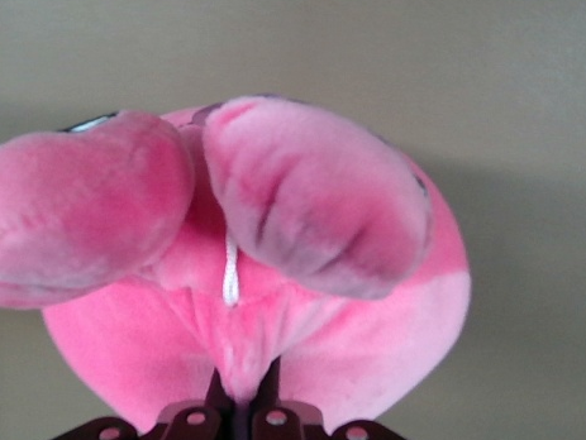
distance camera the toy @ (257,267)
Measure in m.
0.146
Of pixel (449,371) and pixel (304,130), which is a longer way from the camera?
pixel (449,371)
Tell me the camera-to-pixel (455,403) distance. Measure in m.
0.378
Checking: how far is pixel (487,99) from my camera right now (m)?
0.314
